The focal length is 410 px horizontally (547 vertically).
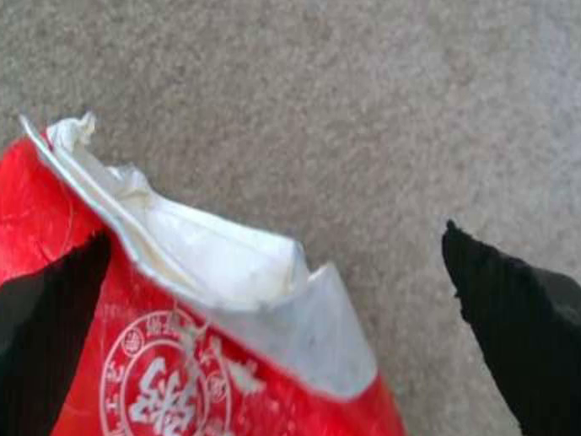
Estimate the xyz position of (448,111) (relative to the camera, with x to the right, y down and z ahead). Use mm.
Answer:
(68, -35, 191)

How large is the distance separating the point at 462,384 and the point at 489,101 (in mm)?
94

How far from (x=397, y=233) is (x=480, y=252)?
6.5 centimetres

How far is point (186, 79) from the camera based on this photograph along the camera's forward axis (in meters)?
0.172

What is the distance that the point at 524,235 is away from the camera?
0.189 metres

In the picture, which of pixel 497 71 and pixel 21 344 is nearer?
pixel 21 344

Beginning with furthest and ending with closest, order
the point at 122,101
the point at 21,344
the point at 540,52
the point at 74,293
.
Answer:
the point at 540,52 → the point at 122,101 → the point at 74,293 → the point at 21,344

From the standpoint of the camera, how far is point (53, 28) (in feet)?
0.542

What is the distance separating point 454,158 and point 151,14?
0.138 m

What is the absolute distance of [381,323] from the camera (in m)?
0.171

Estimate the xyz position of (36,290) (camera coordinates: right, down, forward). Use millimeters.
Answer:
(-56, 12, 84)

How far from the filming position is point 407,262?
17.7 cm

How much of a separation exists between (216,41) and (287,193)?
0.058m

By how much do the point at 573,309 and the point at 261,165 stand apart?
11.2 cm

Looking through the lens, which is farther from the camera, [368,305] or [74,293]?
[368,305]

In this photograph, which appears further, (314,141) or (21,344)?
(314,141)

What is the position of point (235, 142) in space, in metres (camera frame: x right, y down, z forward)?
(-0.023, -0.023, 0.171)

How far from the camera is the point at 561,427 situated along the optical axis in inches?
3.38

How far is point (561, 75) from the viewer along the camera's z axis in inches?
8.06

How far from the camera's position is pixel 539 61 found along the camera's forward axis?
0.204 m

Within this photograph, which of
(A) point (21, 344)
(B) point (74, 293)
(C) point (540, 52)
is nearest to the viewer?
(A) point (21, 344)

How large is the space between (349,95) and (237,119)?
4.9 centimetres

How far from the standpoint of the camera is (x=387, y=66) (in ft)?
0.621
